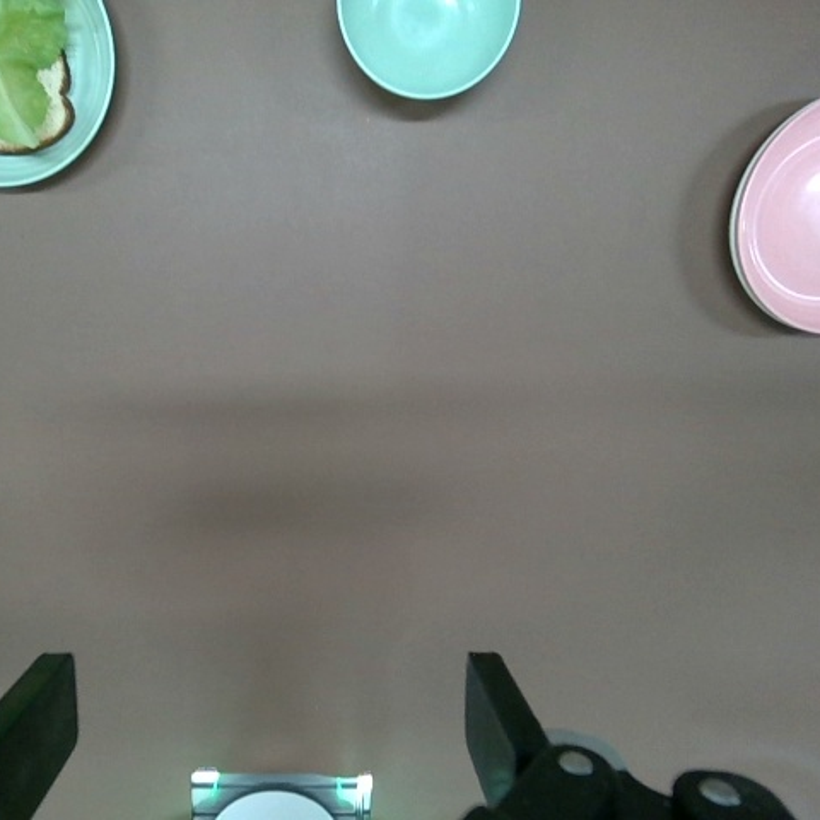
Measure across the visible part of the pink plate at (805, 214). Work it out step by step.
Real size: about 17.1 cm
Edge pixels: (792, 117), (792, 327)
Size in the image = 327 - 117 = 210 px
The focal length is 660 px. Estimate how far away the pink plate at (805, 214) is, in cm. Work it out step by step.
Distance = focal length * real size / size in the image = 660 * 17.1 / 210 = 53.7 cm
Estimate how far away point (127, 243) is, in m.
0.571
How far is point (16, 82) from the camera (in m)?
0.503
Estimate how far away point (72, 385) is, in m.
0.600
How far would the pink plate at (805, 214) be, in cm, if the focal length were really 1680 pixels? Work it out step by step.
Distance = focal length * real size / size in the image = 1680 * 17.1 / 210 = 136.8 cm
